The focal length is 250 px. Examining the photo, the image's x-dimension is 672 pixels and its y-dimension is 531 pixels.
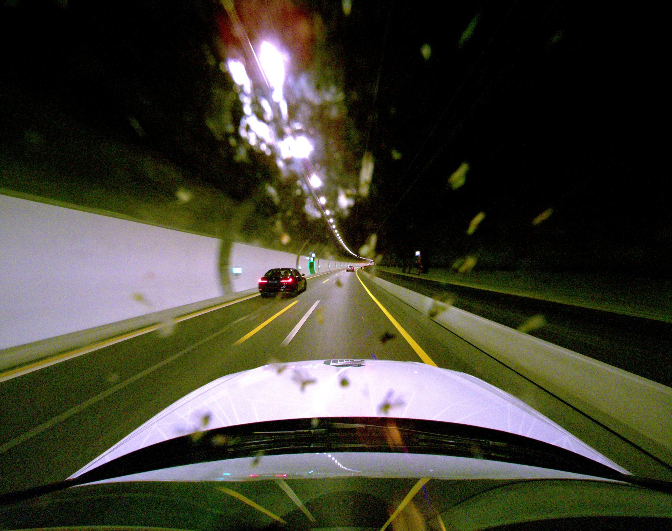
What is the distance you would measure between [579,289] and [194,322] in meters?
14.4

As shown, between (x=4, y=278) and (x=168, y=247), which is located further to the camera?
(x=168, y=247)

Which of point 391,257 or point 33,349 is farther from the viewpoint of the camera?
point 391,257

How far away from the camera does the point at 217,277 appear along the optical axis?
13.5 meters

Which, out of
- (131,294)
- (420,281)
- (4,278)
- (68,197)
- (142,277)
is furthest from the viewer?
(420,281)

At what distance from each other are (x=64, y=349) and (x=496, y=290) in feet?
54.8

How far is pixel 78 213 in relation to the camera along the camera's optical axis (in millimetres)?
6336

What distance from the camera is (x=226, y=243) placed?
1418 cm

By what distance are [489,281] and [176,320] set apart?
697 inches

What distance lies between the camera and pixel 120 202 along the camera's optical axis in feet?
24.0

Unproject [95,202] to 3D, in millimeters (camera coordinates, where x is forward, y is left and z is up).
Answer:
(6691, 6542, 1606)

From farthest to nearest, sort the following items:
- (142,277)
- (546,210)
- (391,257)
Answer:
(391,257)
(546,210)
(142,277)

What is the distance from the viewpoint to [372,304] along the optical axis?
9.70 metres

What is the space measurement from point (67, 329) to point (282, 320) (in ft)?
16.4

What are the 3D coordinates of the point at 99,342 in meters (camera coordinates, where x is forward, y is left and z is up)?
(5.14, 4.94, -1.58)

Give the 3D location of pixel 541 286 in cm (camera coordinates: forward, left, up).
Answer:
(1246, -995, -109)

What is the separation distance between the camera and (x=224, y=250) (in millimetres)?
14198

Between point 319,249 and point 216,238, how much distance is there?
3516 centimetres

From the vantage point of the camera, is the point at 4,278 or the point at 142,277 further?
the point at 142,277

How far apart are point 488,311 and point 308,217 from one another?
2012cm

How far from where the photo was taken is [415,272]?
119 ft

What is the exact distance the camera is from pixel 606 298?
9.27 metres

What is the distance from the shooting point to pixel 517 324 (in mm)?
6247
